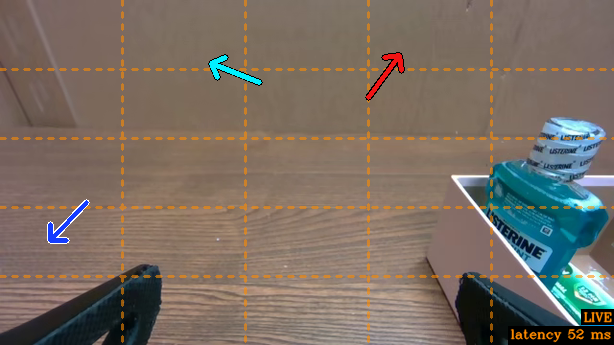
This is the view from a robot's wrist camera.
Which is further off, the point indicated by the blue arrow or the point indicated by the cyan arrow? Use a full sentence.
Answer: Comparing the point indicated by the blue arrow with the point indicated by the cyan arrow, the object at greater depth is the point indicated by the cyan arrow.
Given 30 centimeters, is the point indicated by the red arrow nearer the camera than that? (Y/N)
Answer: N
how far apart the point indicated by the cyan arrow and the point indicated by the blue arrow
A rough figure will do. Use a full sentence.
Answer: distance from the point indicated by the cyan arrow to the point indicated by the blue arrow is roughly 35 centimeters
